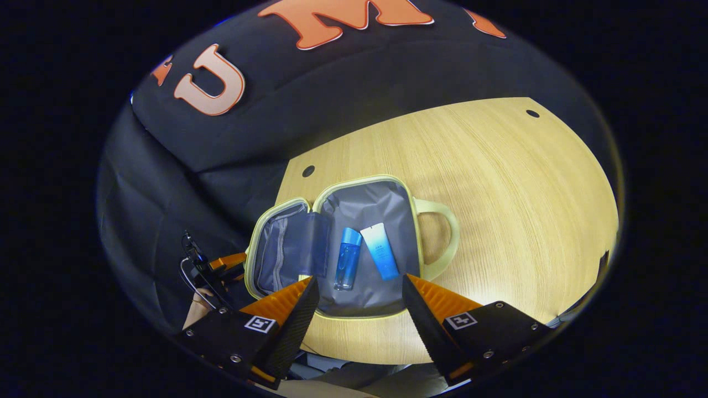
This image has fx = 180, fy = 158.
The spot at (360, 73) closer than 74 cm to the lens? yes
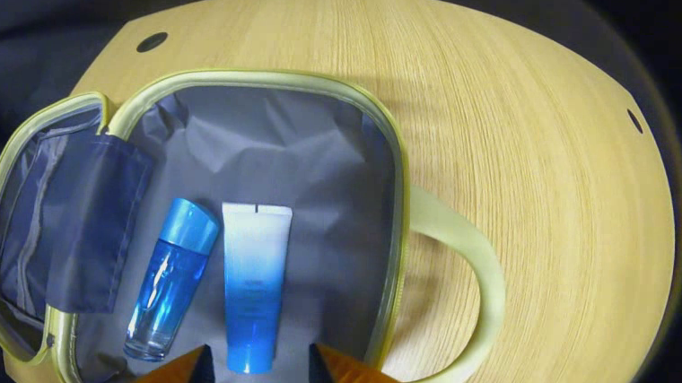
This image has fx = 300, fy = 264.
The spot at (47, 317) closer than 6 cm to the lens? no
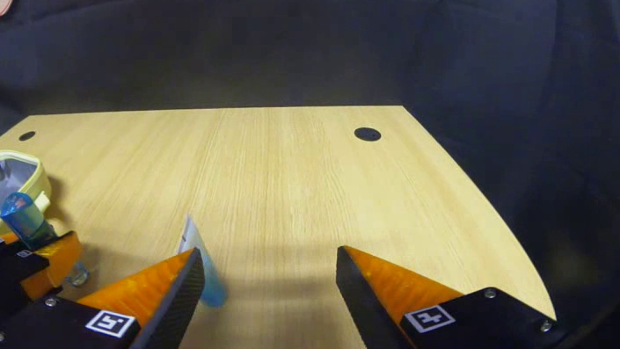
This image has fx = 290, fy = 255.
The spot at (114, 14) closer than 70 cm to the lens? yes
